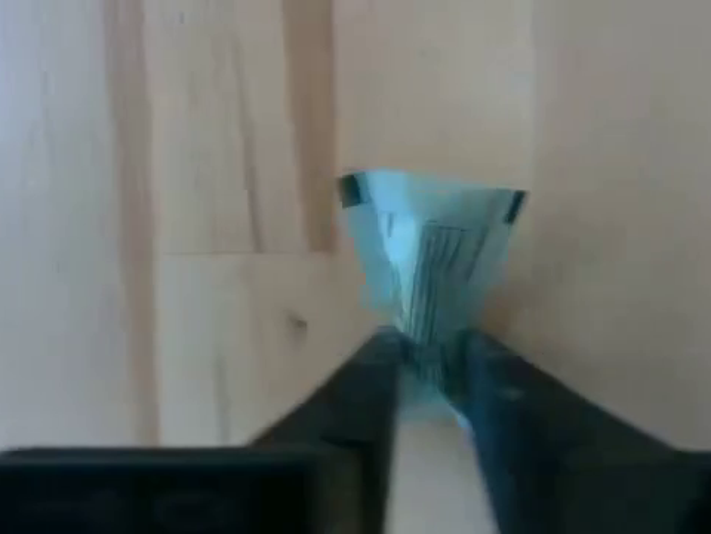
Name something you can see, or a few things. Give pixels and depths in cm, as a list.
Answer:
- sachet (428,255): 8.5 cm

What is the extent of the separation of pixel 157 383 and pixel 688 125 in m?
0.12

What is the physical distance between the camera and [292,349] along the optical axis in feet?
0.34

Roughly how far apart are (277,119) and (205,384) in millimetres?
60

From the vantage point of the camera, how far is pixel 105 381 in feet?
0.37

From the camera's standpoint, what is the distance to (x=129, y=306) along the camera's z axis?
4.35 inches

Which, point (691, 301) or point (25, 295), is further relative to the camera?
point (25, 295)

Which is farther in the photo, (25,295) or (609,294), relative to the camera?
(25,295)

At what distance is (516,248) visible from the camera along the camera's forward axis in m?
0.10

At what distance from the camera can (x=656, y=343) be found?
0.305 feet

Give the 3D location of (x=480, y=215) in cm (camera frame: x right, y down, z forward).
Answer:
(2.2, -0.9, 8.4)

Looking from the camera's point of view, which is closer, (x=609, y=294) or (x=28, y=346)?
(x=609, y=294)

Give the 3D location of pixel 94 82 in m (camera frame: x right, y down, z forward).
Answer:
(-0.056, -0.040, 0.108)

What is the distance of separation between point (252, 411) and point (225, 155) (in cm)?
5.6

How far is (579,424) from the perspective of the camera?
0.06 meters

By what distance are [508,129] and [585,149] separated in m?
0.02

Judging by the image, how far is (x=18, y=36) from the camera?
11.0cm

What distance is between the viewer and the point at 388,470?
0.275 ft
